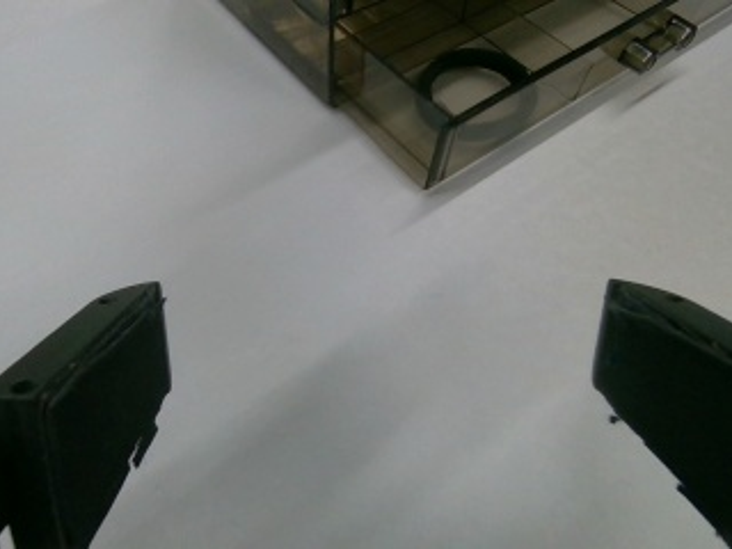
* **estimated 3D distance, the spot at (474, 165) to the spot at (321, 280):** 8 cm
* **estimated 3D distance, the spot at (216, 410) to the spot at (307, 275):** 5 cm
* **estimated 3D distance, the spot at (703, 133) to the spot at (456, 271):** 12 cm
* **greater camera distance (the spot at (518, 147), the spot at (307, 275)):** the spot at (518, 147)
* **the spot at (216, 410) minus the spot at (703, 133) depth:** -7 cm
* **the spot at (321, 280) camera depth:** 16 cm
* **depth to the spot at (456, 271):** 17 cm
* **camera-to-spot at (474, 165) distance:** 19 cm
